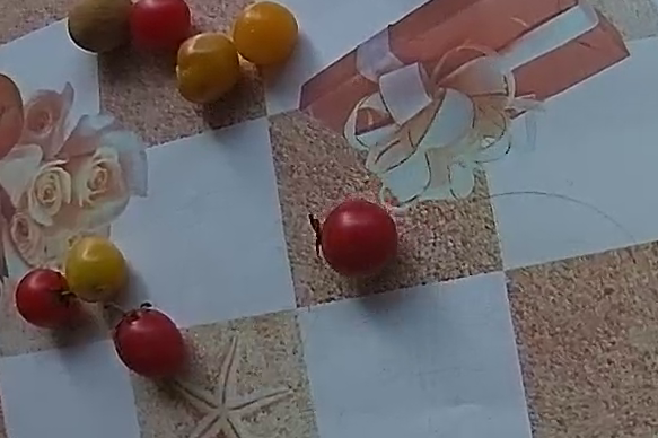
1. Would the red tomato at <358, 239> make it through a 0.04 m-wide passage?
Yes
